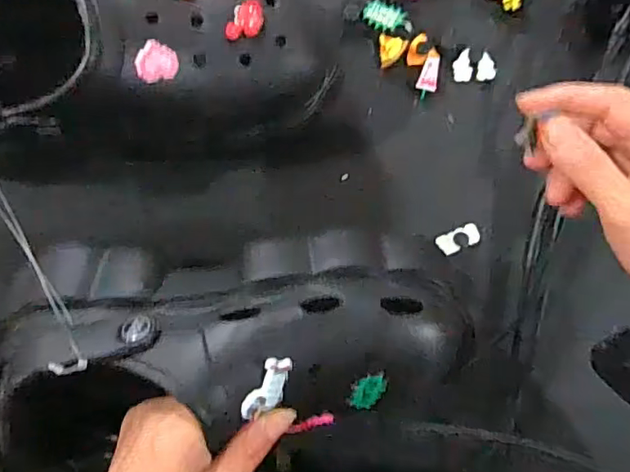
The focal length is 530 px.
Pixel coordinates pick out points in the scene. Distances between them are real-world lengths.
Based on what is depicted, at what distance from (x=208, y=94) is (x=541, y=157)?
0.187 m

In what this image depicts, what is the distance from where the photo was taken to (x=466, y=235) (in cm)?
39.9

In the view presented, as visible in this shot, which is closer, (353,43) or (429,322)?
(429,322)

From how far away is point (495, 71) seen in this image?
1.385ft

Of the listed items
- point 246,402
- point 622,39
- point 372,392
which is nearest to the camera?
point 246,402

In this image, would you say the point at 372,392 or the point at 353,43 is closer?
the point at 372,392

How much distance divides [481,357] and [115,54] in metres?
0.317

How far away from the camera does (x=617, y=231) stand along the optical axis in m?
0.266

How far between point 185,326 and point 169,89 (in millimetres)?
136

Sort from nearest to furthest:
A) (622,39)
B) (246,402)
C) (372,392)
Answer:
1. (246,402)
2. (372,392)
3. (622,39)

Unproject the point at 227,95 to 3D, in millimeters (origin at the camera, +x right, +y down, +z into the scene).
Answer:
(-53, -84, 322)

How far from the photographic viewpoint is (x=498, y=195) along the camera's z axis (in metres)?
0.414

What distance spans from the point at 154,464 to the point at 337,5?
1.100 feet

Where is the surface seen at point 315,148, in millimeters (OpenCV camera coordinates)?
(-1, -64, 394)

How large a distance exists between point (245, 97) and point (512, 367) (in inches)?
10.40

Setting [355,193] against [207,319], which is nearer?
[207,319]

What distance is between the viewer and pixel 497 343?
397 millimetres

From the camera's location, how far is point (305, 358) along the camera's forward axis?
0.262 meters

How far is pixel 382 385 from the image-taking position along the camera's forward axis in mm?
276

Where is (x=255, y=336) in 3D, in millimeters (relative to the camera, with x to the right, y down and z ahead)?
(-29, 49, 257)

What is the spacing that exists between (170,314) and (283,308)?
0.057 metres

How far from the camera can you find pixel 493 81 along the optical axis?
0.422 meters

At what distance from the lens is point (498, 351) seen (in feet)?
1.301
